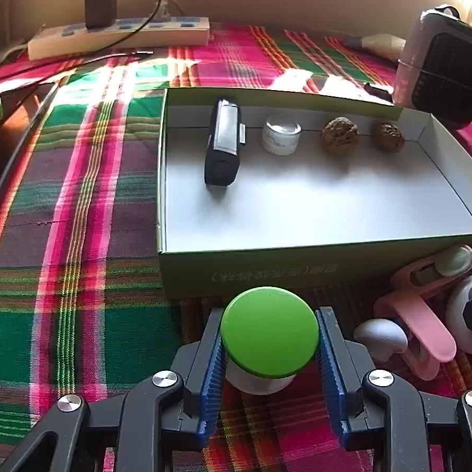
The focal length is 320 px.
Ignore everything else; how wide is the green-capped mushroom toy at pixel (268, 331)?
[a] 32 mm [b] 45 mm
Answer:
a
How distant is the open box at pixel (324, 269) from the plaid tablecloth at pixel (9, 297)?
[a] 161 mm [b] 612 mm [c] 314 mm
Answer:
a
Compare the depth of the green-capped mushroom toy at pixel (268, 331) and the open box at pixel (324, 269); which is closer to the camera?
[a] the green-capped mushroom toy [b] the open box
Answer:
a
